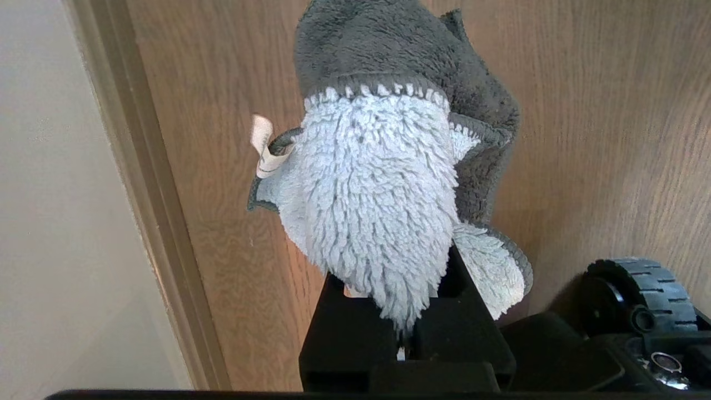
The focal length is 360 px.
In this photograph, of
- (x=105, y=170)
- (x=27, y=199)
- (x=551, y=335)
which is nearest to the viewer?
(x=27, y=199)

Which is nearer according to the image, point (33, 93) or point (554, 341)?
point (33, 93)

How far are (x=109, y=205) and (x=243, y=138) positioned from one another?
0.161m

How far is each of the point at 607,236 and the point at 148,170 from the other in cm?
61.4

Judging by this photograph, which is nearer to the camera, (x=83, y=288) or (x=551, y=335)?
(x=83, y=288)

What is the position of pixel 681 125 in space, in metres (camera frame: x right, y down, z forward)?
(0.397, -0.097, 0.441)

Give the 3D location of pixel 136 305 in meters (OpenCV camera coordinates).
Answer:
(-0.263, 0.121, 0.429)

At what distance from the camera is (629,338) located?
357 millimetres

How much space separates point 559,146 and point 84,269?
548mm

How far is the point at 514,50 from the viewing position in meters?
0.403

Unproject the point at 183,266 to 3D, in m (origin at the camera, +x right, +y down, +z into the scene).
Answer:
(-0.239, 0.085, 0.495)

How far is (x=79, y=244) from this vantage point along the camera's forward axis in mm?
347

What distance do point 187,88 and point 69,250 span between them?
20.5cm

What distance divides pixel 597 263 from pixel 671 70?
245mm

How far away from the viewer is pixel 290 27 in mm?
389

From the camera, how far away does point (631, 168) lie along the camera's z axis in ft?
1.524

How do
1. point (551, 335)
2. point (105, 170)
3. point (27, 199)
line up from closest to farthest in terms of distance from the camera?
point (27, 199) < point (105, 170) < point (551, 335)

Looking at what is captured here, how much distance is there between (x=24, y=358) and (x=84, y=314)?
0.201 feet

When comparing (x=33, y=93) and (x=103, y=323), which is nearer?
(x=33, y=93)

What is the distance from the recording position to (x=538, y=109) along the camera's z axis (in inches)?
16.96

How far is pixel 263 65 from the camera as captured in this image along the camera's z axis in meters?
0.404

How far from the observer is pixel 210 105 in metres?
0.421

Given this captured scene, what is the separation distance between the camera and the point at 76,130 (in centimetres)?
34.0
